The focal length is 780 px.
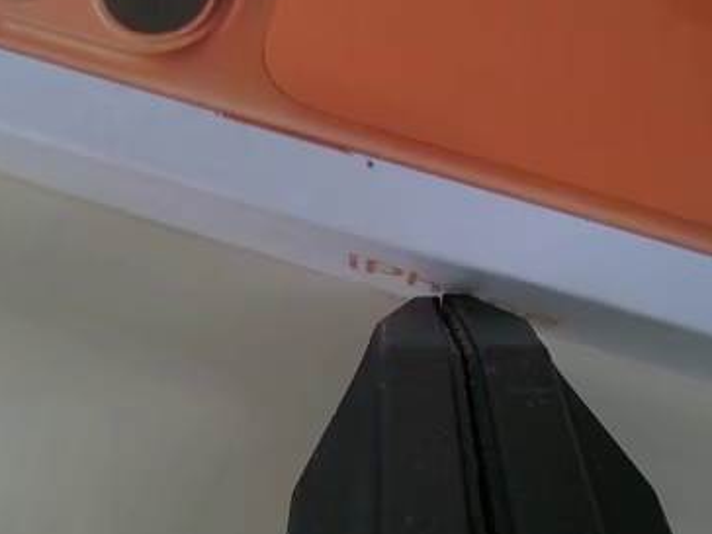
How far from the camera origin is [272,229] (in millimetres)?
91

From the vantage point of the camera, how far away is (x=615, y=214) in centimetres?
8.2

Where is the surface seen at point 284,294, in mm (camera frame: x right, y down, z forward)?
(-9, 4, 101)

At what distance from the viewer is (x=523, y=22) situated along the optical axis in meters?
0.087

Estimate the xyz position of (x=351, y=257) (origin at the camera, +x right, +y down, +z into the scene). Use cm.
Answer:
(-0.1, -0.1, 9.2)

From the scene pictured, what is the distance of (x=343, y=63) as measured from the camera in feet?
0.280

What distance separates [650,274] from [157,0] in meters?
0.062

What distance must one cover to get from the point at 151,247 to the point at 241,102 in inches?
1.11

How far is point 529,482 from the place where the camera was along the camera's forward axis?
0.201ft

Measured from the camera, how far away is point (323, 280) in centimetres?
10.1

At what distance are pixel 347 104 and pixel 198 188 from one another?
0.061 ft

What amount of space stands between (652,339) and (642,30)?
1.39 inches

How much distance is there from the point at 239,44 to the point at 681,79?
50 millimetres

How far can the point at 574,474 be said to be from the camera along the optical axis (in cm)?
6.3

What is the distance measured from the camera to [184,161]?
8.4cm

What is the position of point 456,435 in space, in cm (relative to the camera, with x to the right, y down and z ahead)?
(0.8, 1.4, 6.5)

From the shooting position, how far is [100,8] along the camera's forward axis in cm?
8.7

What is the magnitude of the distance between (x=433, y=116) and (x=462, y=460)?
38 millimetres
